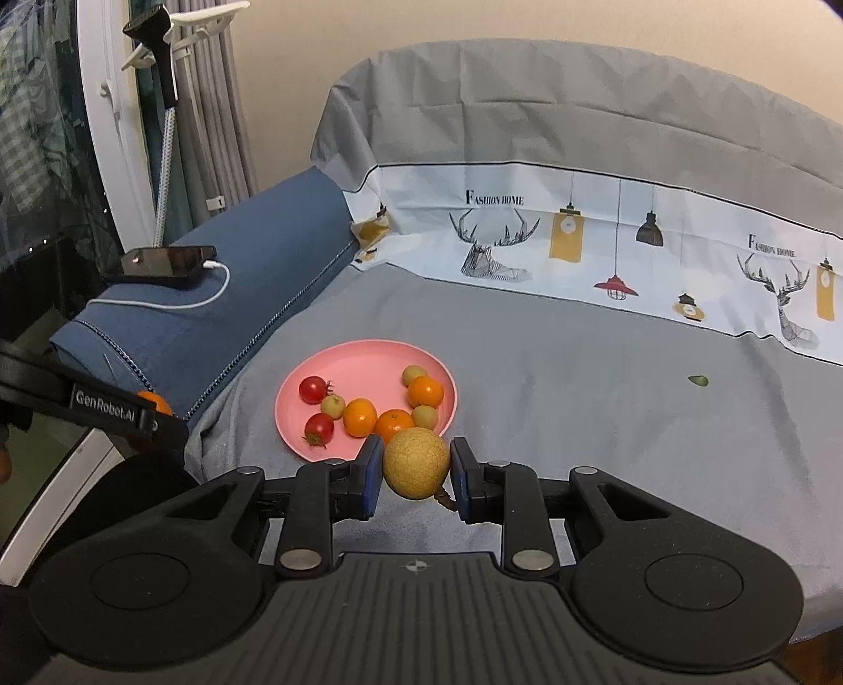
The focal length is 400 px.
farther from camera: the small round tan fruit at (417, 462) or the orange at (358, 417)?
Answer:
the orange
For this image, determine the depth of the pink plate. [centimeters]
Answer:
47.8 cm
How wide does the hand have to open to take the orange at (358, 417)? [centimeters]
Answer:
3.5 cm
